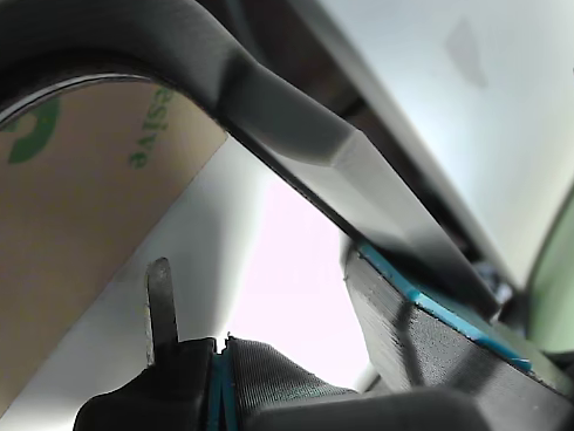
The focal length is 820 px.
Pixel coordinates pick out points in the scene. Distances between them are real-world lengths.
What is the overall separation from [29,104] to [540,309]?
541 mm

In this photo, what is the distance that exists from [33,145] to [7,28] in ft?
0.046

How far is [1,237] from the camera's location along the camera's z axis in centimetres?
9.2

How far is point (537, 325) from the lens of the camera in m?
0.582

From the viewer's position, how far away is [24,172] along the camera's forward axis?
0.089m

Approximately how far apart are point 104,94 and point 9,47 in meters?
0.013

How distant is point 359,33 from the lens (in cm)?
29.5

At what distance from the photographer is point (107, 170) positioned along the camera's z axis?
0.099 m

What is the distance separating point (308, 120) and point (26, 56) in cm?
3.9

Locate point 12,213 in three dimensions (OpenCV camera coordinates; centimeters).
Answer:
(-3.3, 0.0, 9.1)

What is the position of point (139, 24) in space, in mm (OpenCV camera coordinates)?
(-19, -24, 98)

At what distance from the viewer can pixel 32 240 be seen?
0.096 m

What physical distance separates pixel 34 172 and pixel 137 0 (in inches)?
0.98

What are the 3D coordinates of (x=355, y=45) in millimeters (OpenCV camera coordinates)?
(26, -64, 297)

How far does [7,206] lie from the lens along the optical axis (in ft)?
0.297

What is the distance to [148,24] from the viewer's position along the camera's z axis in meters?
0.099

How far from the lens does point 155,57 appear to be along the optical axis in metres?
0.103
